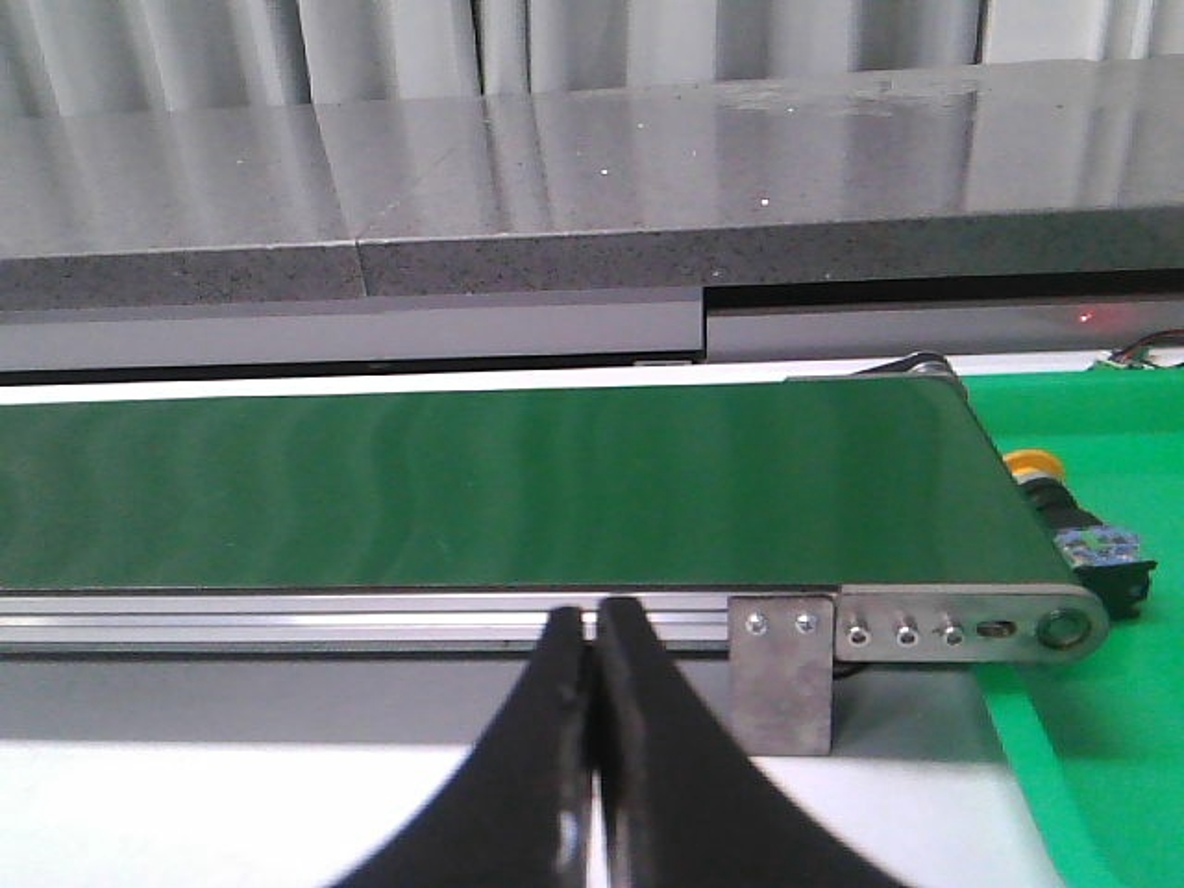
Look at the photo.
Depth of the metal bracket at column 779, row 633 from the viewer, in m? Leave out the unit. 0.290
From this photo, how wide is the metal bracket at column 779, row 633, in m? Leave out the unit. 0.032
